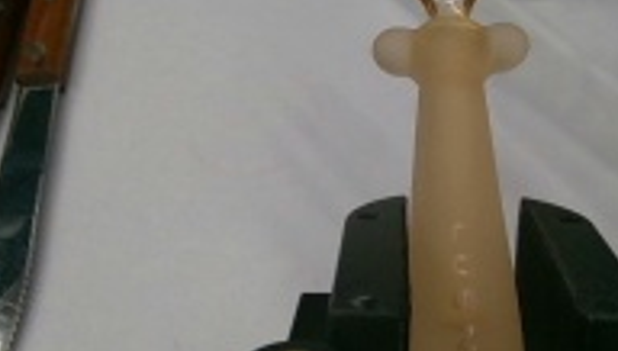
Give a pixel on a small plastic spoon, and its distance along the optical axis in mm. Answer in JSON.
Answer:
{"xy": [452, 204], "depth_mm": 94}

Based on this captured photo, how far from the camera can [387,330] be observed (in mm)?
72

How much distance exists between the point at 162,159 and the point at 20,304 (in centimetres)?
5.4

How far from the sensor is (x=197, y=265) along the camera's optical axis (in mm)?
186

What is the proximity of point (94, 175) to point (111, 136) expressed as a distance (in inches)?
0.55

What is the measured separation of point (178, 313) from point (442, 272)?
0.345 ft

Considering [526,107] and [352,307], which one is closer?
[352,307]

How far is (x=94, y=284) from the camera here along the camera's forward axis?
0.189m

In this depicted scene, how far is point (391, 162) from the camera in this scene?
7.61 inches

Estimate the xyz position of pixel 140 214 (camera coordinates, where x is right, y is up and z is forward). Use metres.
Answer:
(-0.046, -0.011, 0.199)

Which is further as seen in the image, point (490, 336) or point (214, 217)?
point (214, 217)

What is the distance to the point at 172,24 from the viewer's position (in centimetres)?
24.2

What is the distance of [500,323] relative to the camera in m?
0.085

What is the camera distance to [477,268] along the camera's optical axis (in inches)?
3.50

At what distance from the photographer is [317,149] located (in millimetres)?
200

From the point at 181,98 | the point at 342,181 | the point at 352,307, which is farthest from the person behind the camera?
the point at 181,98

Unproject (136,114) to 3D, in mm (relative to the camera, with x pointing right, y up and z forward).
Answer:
(-51, 18, 222)

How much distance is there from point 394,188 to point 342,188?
0.046 feet
